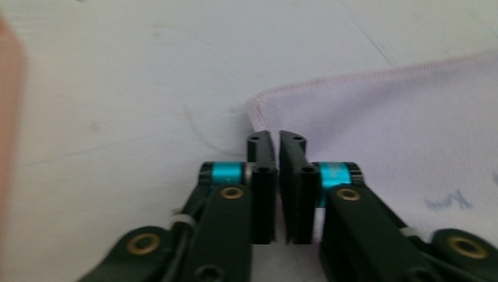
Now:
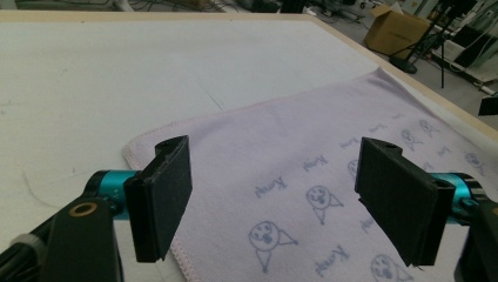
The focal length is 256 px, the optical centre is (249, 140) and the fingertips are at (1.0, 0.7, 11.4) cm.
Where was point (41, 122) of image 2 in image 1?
[192, 50]
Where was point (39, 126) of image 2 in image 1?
[191, 54]
